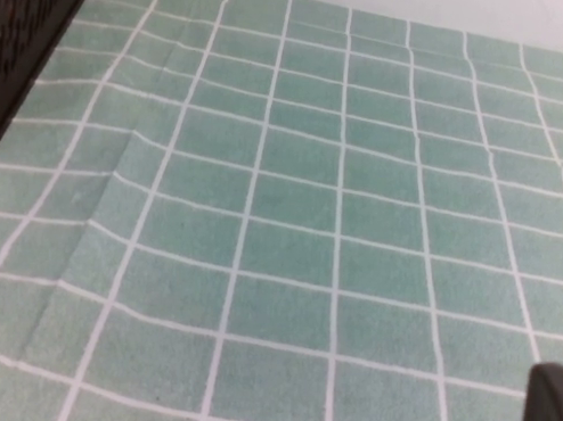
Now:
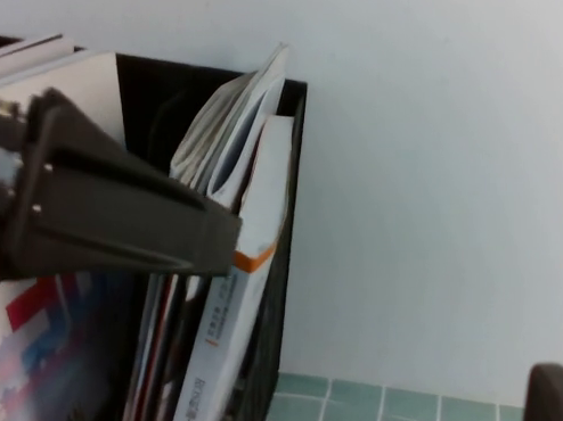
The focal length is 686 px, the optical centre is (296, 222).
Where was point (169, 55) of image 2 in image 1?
out of view
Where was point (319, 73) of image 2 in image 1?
out of view
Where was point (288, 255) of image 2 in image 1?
out of view
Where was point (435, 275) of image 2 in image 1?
out of view
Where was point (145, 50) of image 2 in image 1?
out of view
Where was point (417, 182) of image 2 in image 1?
out of view
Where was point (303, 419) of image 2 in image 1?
out of view
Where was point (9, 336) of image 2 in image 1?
out of view
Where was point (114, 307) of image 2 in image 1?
out of view
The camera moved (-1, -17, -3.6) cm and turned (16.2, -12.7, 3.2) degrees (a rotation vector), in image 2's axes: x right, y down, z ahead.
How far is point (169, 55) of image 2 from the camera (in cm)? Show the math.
In image 1: out of view, so can't triangulate
Depth ≈ 50.6 cm
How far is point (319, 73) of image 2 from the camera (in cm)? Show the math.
In image 1: out of view, so can't triangulate
Depth ≈ 49.0 cm
